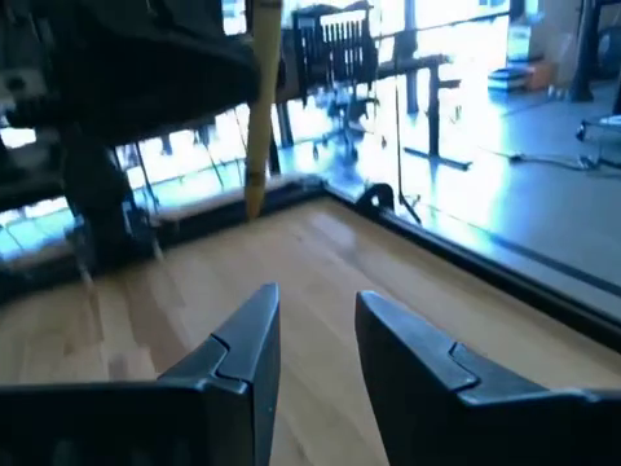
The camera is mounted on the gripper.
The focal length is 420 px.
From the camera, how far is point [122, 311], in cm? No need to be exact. 52 centimetres
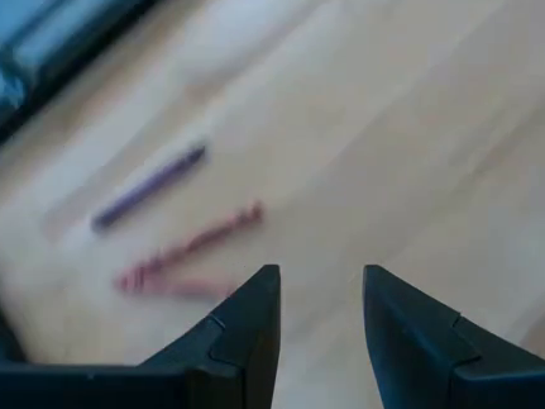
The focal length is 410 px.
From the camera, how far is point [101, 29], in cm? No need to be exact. 31 centimetres
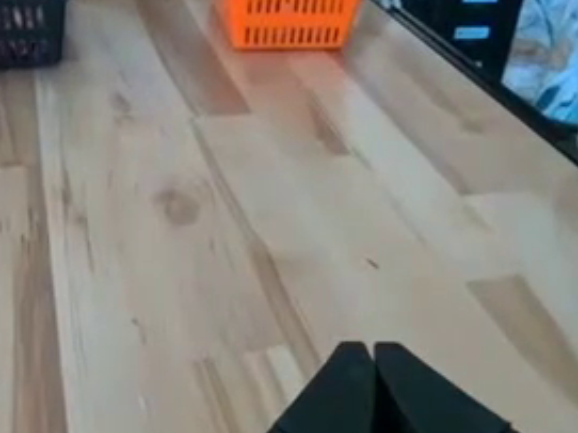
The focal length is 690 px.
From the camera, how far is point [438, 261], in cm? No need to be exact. 34 centimetres
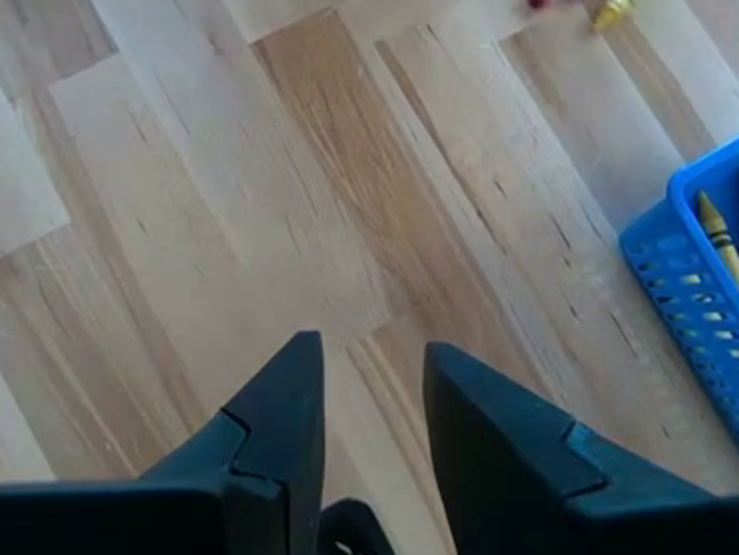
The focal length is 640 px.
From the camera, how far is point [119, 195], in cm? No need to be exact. 22 centimetres
